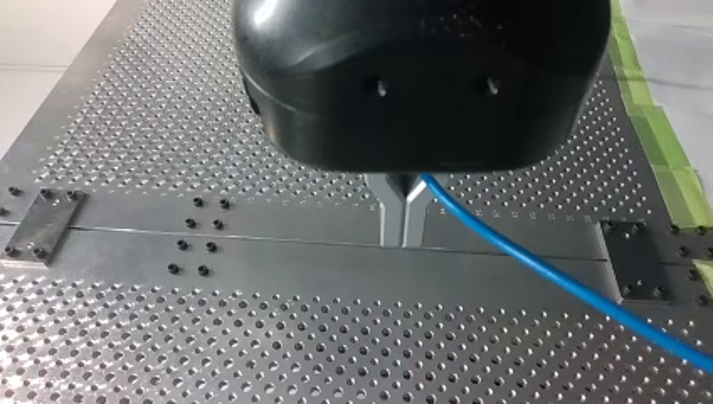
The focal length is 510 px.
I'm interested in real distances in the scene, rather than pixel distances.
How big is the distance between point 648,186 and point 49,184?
698mm

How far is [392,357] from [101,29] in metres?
0.70

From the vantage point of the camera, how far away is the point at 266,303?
498mm

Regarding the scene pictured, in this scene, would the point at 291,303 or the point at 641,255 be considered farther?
the point at 641,255

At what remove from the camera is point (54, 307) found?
49.3 cm

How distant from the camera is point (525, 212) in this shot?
575 mm

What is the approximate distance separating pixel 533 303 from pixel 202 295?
32.5 cm

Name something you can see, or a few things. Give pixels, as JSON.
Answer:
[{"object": "blue cable", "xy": [547, 270]}]

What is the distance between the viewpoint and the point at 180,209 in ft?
1.88

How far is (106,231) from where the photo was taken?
0.55m

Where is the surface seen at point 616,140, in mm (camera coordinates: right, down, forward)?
(324, -98, 654)

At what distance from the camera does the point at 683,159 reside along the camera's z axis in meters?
0.64

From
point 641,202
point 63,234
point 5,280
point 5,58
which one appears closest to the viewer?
point 5,280

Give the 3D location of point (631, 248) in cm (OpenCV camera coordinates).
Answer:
(28.4, 3.2, 54.2)

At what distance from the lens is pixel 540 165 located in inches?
24.68

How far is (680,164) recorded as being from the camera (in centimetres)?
62.8

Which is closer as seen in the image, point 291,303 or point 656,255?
point 291,303

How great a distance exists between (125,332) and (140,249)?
0.311 feet
